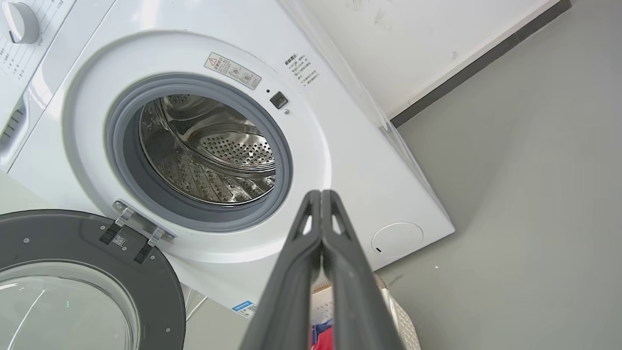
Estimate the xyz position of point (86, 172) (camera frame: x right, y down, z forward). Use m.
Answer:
(-0.443, -0.005, 0.554)

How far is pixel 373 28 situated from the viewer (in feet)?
3.051

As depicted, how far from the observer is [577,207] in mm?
502

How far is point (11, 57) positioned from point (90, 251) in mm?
344

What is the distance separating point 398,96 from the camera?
1048 mm

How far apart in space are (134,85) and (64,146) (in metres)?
0.190

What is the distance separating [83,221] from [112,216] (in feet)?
0.225

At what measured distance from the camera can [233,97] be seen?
1.518 ft

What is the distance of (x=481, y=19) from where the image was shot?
0.895 meters

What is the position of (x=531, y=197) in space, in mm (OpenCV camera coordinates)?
(465, 46, 575)

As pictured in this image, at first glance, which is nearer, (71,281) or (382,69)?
(71,281)

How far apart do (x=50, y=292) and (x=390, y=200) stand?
617mm

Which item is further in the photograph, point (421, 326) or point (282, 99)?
point (421, 326)

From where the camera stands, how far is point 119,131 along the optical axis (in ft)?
1.647

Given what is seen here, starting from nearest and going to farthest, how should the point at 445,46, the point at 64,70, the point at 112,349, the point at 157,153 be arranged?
the point at 64,70, the point at 112,349, the point at 157,153, the point at 445,46

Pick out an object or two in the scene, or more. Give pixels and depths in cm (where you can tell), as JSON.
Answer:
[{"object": "basket", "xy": [405, 333]}, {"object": "washing machine door", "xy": [40, 237], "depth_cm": 48.3}]

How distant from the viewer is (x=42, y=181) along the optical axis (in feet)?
1.767

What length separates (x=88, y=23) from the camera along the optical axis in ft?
1.286
